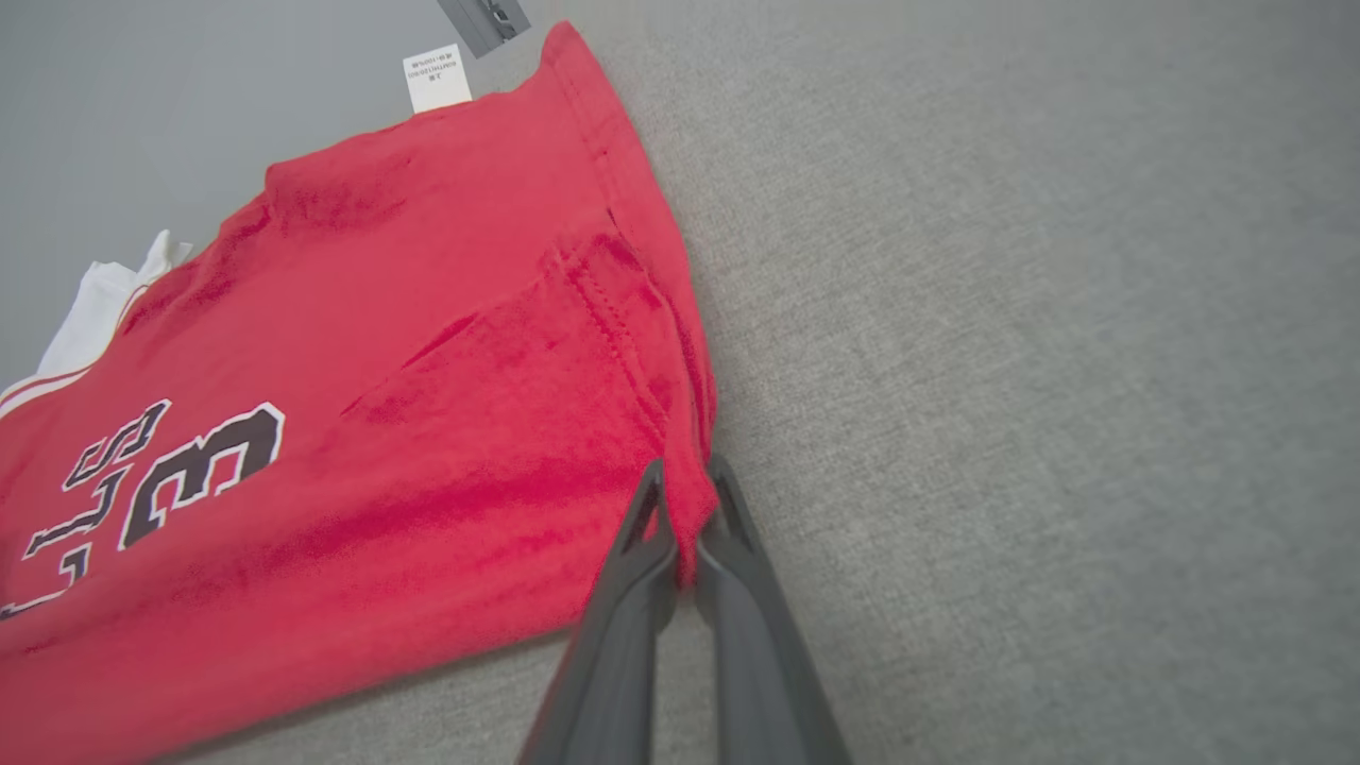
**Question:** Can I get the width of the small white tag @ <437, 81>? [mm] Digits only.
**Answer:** 26

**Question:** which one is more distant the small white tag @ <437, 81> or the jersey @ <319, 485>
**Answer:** small white tag

